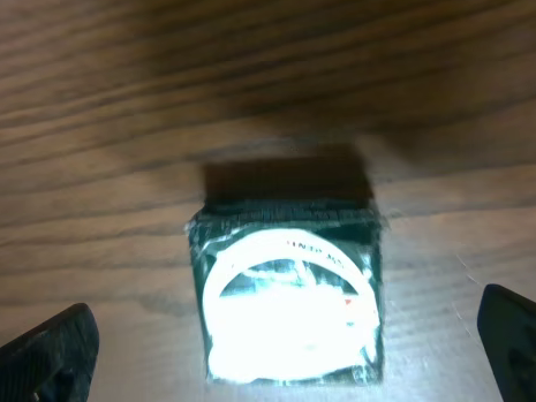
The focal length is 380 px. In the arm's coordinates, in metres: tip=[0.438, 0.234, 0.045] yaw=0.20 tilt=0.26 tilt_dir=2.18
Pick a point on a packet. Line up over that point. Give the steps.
Packet: pixel (287, 289)
Going straight down, the gripper lands at: (286, 287)
Gap right in the image ≈ 0.000 m
Gap up in the image ≈ -0.001 m
Image right, in the arm's axes = (cos(yaw), sin(yaw)) = (cos(0.20), sin(0.20)) = (0.980, 0.199)
Image up, in the arm's axes = (-sin(yaw), cos(yaw)) = (-0.199, 0.980)
Move = gap right × image right + gap up × image up = 0.000 × (0.980, 0.199) + (-0.001) × (-0.199, 0.980) = (0.000, -0.001) m
New position = tip + move = (0.438, 0.234) + (0.000, -0.001) = (0.438, 0.233) m
Length of the move = √(0.000² + (-0.001)²) = 0.001 m
Already lined up (within 0.02 m)? 0.001 < 0.02, so yes
